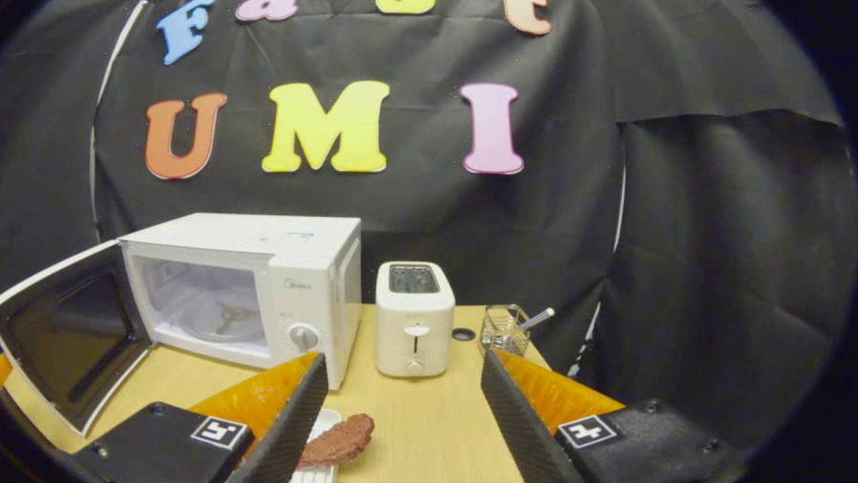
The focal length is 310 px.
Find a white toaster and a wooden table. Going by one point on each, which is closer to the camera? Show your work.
White toaster: at (414, 319), depth ≈ 45.8 cm
Wooden table: at (439, 459), depth ≈ 28.4 cm
Compare the depths: 28.4 < 45.8
Closer: wooden table
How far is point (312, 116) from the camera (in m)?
0.797
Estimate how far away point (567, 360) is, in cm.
90.5
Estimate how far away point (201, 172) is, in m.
0.794
